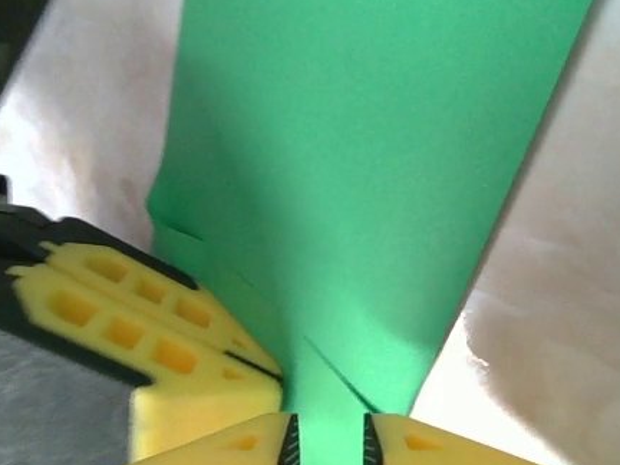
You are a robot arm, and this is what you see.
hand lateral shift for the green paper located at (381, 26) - Right 0.9 cm
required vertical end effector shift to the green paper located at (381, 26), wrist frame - Up 6.1 cm
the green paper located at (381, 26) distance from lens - 10.1 cm
